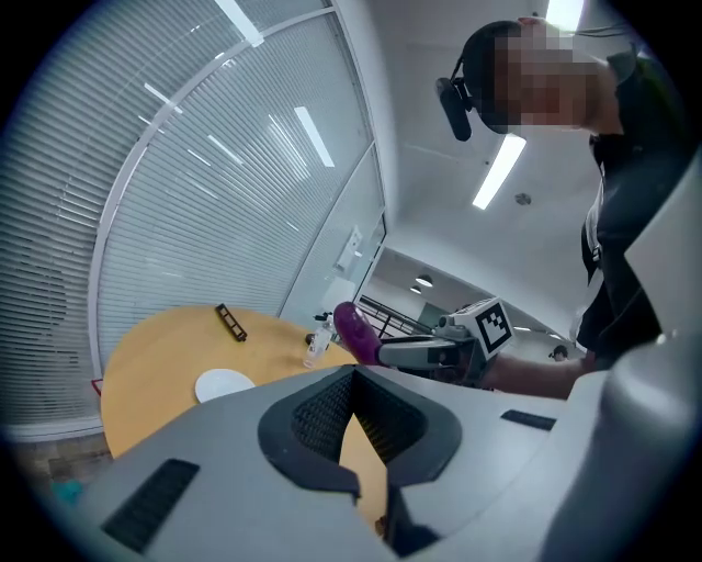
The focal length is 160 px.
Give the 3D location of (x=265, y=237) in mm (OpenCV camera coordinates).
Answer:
(-461, -249, 830)

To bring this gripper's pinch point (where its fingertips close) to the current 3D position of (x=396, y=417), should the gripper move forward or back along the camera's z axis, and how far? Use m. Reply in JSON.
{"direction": "back", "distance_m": 0.047}

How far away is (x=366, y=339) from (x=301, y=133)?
3.381 ft

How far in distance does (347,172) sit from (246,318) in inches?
50.04

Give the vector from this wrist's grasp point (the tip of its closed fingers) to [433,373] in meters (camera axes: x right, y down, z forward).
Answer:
(0.126, 0.093, 0.121)

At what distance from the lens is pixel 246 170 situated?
1.846 ft

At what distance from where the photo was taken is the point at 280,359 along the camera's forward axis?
0.57 meters

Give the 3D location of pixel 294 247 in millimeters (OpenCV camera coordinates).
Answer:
(-379, -242, 1075)

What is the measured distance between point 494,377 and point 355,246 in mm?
1916

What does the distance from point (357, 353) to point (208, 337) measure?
1.817 ft

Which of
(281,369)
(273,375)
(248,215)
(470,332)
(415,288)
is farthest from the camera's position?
(415,288)

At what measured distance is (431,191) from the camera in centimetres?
230.1

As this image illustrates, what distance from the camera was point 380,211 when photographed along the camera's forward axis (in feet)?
7.50

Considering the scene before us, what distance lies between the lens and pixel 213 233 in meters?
0.56

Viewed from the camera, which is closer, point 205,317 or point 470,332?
point 470,332

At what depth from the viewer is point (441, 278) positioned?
14.067 ft

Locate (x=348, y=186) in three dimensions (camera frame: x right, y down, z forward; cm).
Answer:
(-2.0, -83.0, 129.3)

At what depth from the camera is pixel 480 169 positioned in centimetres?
151.5

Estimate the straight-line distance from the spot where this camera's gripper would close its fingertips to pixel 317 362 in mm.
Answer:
656

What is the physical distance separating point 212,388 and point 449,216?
3.46 meters

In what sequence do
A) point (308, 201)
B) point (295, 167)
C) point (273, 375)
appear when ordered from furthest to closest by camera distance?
point (308, 201) > point (295, 167) > point (273, 375)

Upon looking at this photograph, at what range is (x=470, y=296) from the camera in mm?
4014

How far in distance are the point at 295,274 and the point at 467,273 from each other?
302.0 centimetres

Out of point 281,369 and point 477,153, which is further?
point 477,153

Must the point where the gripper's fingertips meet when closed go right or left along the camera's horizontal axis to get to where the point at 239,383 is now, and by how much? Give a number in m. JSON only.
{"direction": "left", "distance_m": 0.300}

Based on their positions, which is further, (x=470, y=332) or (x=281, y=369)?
(x=281, y=369)

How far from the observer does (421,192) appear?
243.3 centimetres
